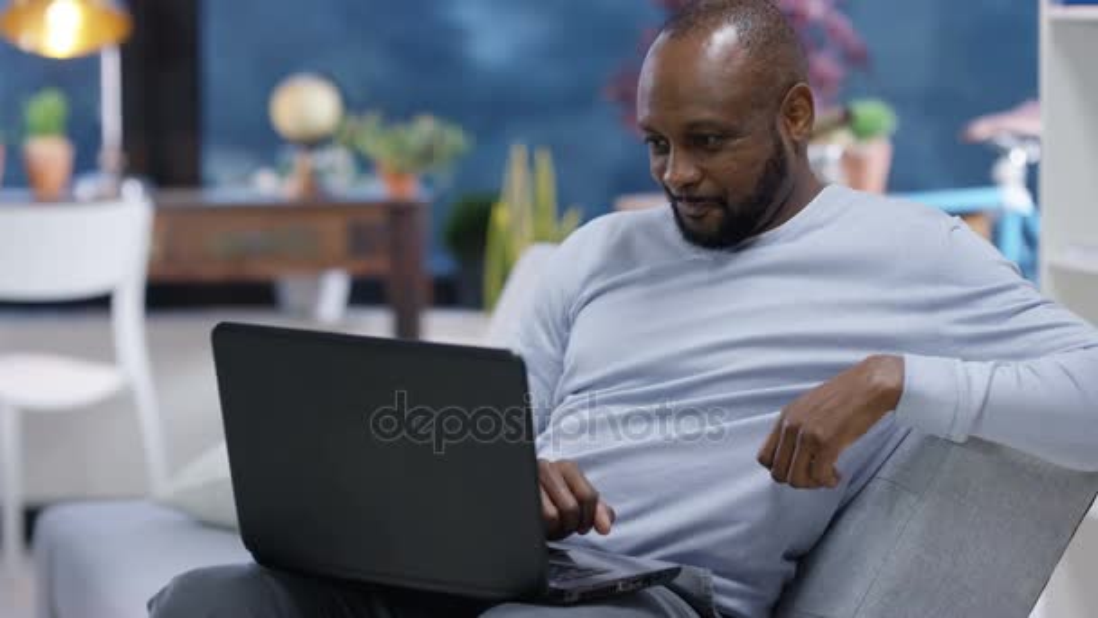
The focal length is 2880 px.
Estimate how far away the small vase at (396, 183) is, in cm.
853.7
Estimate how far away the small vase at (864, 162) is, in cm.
824.2
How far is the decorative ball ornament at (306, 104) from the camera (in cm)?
882.5
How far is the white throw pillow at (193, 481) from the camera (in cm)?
425.3
